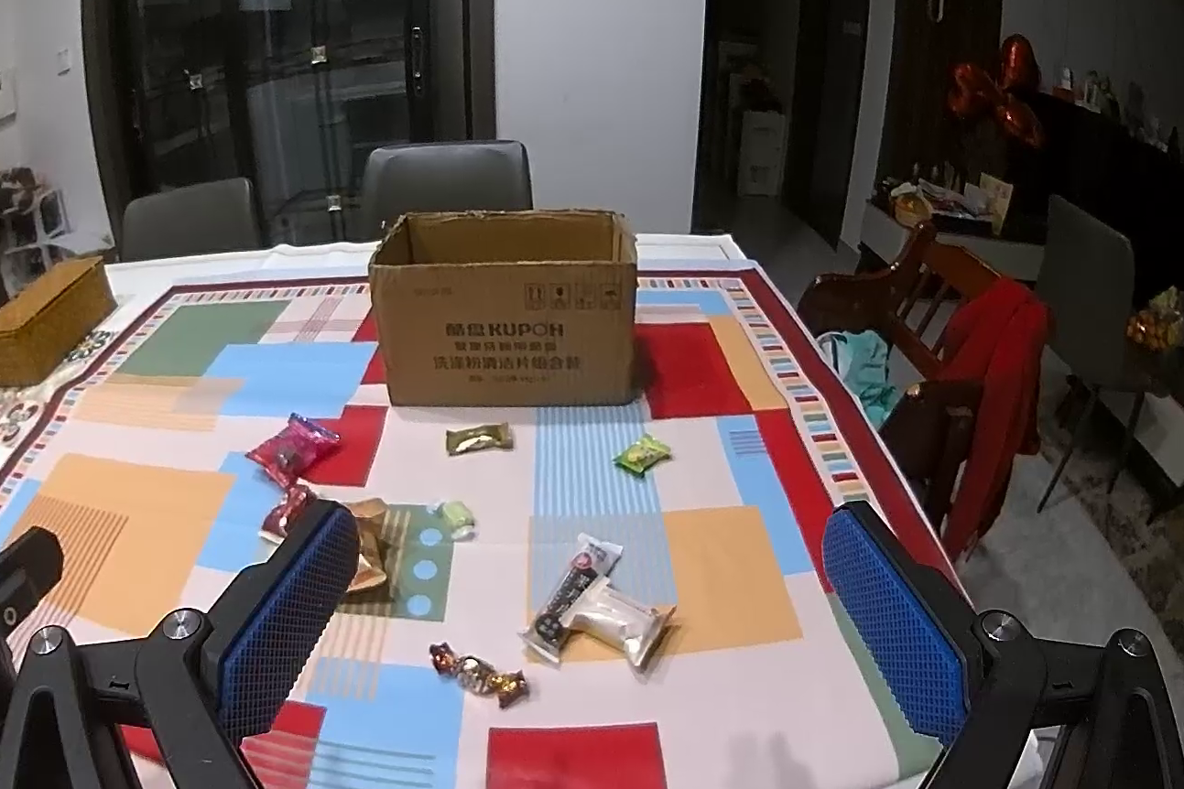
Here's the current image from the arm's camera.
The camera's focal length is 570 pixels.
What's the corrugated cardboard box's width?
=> 9.0 inches
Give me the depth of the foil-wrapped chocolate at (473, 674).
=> 11.3 inches
